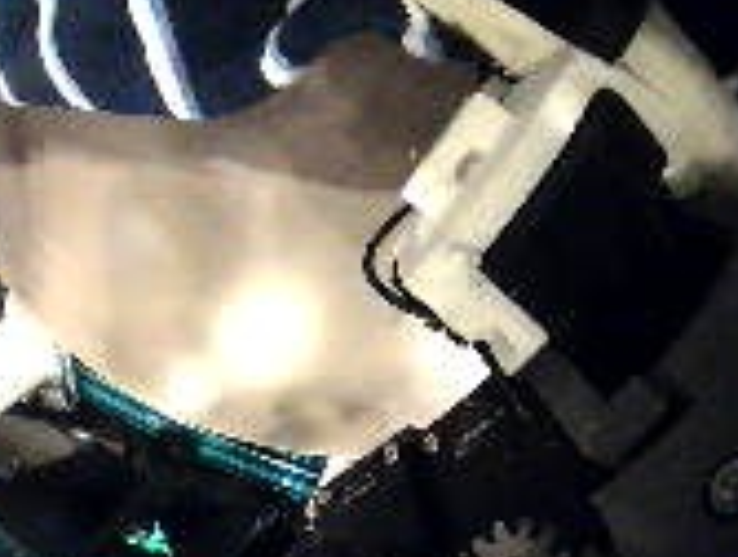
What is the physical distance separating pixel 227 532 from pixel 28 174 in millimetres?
419

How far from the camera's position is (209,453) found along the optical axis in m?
0.316

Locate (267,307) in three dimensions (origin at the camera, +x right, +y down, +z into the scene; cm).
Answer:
(-5.5, 1.6, 17.9)

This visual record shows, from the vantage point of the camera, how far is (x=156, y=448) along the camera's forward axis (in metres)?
0.309

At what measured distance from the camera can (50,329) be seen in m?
0.207

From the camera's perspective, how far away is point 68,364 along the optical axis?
289 mm

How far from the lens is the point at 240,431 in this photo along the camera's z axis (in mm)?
214

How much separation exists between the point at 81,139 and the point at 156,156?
0.221ft

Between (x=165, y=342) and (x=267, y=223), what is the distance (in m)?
0.116

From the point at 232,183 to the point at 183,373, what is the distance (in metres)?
0.138

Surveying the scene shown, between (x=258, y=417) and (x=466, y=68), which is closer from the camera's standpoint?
(x=466, y=68)

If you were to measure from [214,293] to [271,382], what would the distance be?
0.216ft

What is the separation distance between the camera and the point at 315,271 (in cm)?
17.0

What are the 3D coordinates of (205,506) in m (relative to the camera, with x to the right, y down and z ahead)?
(-0.172, 0.269, 0.310)

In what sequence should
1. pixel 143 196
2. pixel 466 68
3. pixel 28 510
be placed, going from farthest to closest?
pixel 28 510
pixel 143 196
pixel 466 68

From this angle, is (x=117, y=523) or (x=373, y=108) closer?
(x=373, y=108)

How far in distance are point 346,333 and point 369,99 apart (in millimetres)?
118

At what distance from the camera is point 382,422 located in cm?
19.8

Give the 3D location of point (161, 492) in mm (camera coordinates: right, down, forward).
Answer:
(-203, 234, 270)

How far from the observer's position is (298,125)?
0.480 ft

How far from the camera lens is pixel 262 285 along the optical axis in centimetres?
17.5

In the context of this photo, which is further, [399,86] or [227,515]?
[227,515]

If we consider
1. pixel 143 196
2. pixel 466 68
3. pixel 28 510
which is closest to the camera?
pixel 466 68
